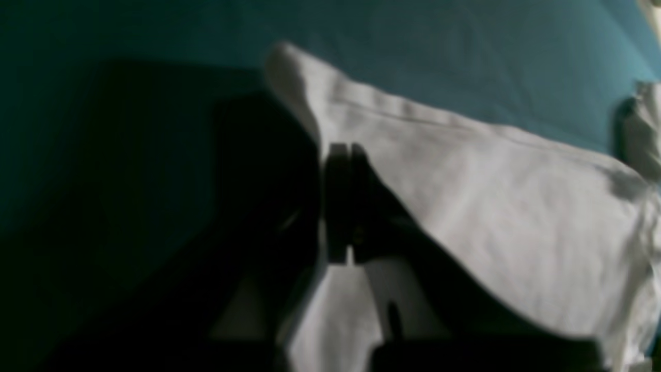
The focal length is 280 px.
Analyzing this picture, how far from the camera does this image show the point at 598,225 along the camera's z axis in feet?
0.808

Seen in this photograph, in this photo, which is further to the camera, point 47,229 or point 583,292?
point 583,292

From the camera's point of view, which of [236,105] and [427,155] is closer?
[236,105]

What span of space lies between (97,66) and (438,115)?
5.76 inches

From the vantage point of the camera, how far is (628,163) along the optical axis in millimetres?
291

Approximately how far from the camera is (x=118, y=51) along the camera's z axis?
0.285 ft

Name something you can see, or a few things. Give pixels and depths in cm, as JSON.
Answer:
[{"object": "T-shirt", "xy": [490, 207], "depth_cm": 17.7}]

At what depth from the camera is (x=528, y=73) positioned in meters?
0.204

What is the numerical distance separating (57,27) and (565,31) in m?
0.329

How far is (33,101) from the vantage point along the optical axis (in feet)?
0.252

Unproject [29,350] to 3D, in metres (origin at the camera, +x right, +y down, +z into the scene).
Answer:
(-0.084, 0.044, 0.074)

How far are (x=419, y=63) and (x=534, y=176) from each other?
0.127 meters

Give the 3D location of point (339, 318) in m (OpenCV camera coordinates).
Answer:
(0.001, 0.056, 0.121)

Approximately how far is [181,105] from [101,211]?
0.135ft

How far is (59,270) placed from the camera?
0.079 metres

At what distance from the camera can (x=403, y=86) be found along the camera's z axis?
0.145 metres

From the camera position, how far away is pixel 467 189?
0.542 feet

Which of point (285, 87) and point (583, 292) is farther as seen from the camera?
point (583, 292)
